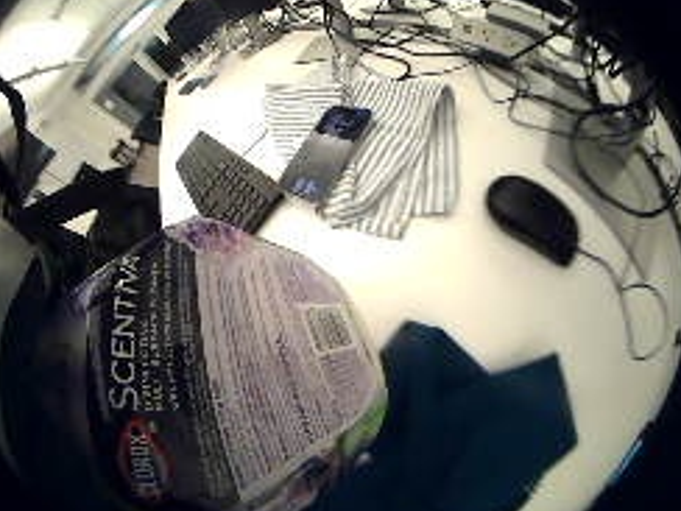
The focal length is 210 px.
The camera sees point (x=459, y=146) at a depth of 0.23 meters.
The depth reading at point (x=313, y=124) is 0.30 meters.
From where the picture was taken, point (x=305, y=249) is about 0.27 meters away.
